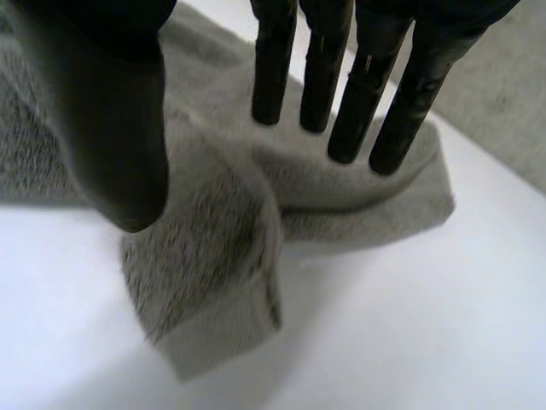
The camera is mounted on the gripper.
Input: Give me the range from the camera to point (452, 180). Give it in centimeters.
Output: Around 45.7 centimeters.
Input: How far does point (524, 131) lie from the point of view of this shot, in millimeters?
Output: Maybe 531 millimeters.
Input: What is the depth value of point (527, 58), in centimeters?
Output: Roughly 50.2 centimeters from the viewpoint.
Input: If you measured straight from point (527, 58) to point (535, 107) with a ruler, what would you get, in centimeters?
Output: Looks like 7.4 centimeters.
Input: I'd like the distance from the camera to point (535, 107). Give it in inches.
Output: 20.2 inches or so.
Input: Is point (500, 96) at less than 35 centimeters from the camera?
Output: No
